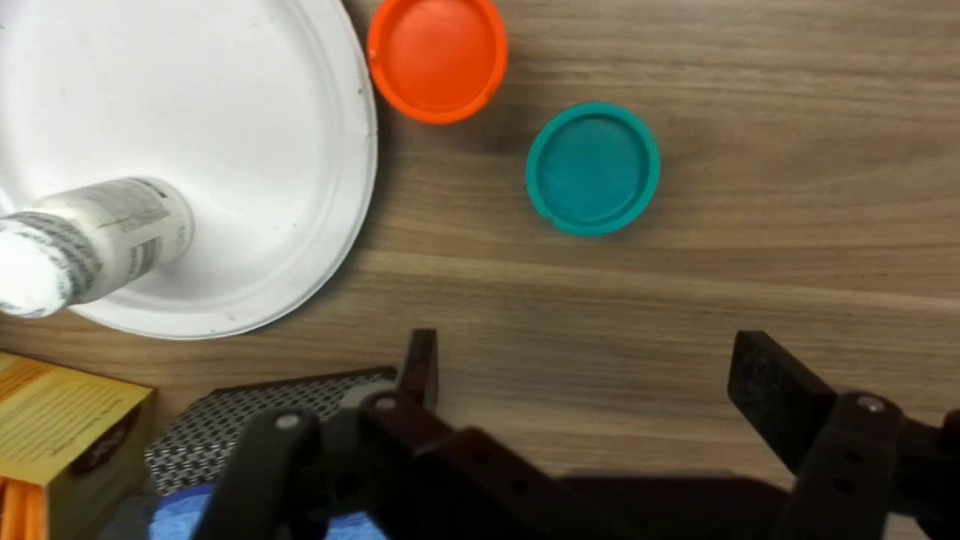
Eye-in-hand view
For my lab report, what is the width of the teal-lidded tub at pixel <592, 169>, in mm?
about 51 mm
What's the distance to the plate at pixel <256, 112> from the camera position, in mm?
about 263 mm
Taking depth into account, what's the distance between the orange-lidded tub at pixel <436, 61> and the teal-lidded tub at pixel <592, 169>, in mm?
about 72 mm
